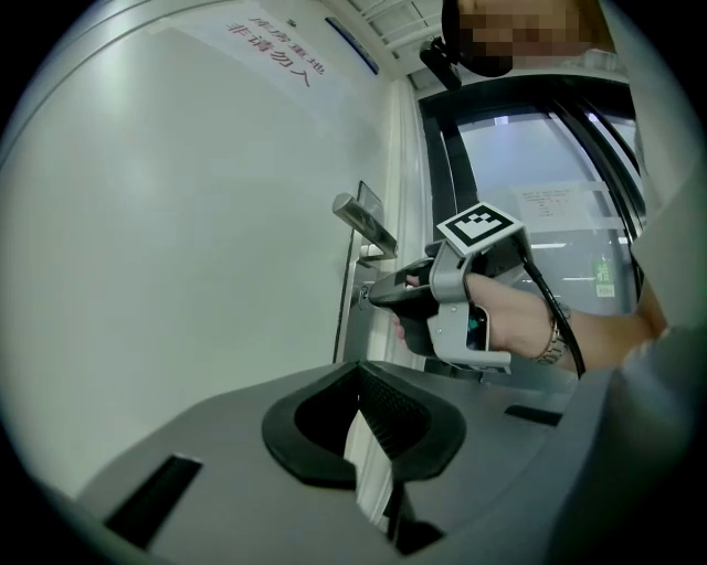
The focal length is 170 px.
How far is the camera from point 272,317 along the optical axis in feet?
0.519

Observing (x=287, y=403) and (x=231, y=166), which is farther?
(x=231, y=166)

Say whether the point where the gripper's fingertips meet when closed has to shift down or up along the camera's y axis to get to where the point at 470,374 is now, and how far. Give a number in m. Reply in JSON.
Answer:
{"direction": "down", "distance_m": 0.270}

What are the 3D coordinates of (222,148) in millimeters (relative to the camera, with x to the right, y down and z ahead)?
(-127, -128, 108)

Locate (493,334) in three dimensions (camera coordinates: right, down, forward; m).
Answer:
(0.120, 0.047, 0.118)

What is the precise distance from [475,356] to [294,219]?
21.5cm

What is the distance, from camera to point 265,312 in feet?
0.501

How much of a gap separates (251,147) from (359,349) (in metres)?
0.301

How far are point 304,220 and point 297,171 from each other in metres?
0.063

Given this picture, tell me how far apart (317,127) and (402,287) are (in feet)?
0.865

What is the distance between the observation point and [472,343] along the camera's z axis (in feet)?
0.374

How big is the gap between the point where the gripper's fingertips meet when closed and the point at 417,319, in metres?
0.094

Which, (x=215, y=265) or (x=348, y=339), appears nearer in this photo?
(x=215, y=265)

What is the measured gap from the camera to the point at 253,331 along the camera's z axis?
0.142 m

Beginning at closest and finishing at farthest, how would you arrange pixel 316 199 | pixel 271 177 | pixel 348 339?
pixel 271 177, pixel 316 199, pixel 348 339

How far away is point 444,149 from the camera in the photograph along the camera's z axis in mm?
707

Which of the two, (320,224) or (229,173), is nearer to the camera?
(229,173)

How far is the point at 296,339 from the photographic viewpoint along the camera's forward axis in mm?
179

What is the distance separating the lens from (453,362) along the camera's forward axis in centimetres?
11.4

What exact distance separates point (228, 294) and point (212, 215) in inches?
2.76

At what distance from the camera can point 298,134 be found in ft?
0.568

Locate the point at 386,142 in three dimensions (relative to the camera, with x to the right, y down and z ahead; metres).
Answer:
(0.079, -0.364, 0.360)

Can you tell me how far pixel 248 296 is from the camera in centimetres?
14.0

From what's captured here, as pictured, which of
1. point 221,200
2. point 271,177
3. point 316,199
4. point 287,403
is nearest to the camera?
point 287,403

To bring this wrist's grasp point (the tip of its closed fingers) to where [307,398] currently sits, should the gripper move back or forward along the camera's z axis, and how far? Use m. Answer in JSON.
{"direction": "back", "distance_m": 0.048}

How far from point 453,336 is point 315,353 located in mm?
159

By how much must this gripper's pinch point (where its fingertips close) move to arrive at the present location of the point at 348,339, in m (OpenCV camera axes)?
(-0.018, 0.031, 0.125)
